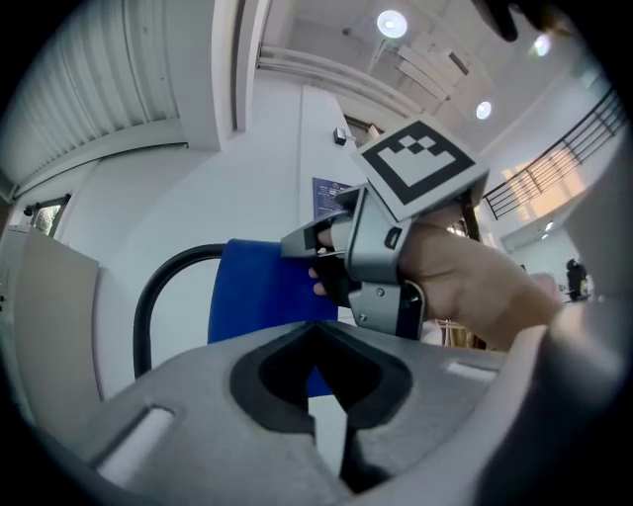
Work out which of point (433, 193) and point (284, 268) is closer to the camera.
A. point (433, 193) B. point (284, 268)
A

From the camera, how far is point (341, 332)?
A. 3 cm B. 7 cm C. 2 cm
B

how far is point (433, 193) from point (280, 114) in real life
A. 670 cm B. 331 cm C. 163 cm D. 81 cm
C

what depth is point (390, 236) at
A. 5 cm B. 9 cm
B

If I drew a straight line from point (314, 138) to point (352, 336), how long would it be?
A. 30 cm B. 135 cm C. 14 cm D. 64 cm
B

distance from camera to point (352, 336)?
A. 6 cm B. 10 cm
A

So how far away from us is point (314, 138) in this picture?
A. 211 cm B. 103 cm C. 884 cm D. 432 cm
B

